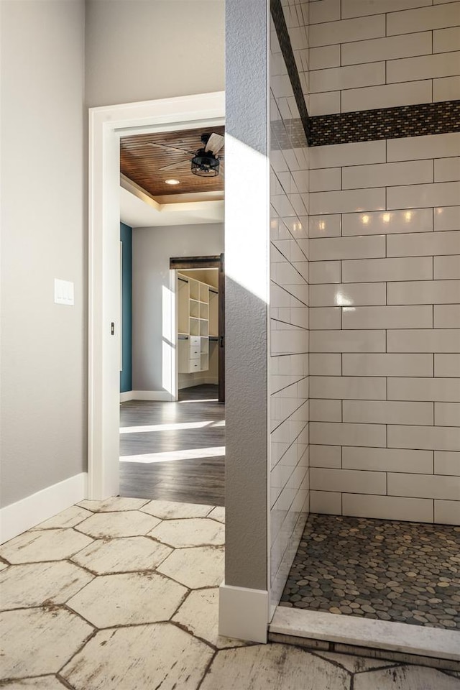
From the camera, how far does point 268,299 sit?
1390mm

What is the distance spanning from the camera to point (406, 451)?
2277 millimetres

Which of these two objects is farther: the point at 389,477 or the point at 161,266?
the point at 161,266

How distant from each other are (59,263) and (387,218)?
162 cm

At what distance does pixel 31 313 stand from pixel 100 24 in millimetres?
1616

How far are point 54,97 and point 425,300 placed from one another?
80.6 inches

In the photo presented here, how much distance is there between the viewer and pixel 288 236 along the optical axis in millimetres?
1761

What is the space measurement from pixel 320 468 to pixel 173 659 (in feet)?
4.18

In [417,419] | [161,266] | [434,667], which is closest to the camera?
[434,667]

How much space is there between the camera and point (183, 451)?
374 cm

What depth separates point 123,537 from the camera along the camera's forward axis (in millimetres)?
2115

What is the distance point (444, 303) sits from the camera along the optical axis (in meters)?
2.23

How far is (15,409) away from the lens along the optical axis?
214cm

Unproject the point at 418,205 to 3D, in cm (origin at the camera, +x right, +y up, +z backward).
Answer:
(88, 65, -226)

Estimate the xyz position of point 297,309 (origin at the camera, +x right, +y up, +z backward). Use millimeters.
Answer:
(285, 149, -2037)

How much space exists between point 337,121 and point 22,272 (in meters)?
1.65

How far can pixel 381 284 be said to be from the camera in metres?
2.31

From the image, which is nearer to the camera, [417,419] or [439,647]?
[439,647]

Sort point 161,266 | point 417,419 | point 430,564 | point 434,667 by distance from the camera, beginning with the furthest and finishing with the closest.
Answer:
point 161,266 → point 417,419 → point 430,564 → point 434,667

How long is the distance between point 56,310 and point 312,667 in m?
1.87

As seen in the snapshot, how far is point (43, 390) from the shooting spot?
232 centimetres

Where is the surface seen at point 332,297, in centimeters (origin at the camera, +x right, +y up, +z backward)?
(50, 23, -237)

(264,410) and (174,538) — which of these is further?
(174,538)
